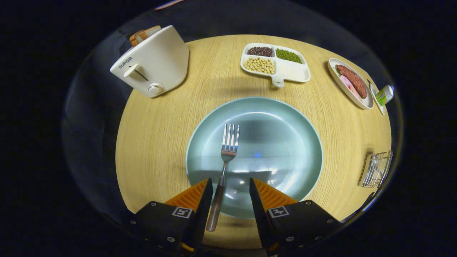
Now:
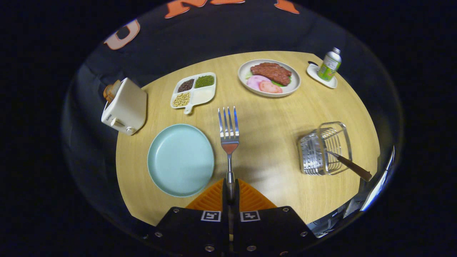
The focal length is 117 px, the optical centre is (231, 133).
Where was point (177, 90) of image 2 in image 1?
[248, 53]
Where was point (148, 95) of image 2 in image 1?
[191, 52]
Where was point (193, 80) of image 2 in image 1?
[271, 49]
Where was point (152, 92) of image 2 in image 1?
[198, 49]
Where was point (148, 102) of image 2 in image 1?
[190, 59]
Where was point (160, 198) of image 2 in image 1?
hidden
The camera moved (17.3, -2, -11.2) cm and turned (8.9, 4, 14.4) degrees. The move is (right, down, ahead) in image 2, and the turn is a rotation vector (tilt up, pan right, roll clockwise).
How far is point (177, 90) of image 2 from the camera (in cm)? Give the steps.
Match in image 1: (248, 53)
Lens distortion: too large to triangulate
Estimated depth ≈ 38.2 cm
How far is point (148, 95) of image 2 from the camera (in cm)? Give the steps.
Match in image 1: (191, 52)
Lens distortion: too large to triangulate
Estimated depth ≈ 44.2 cm
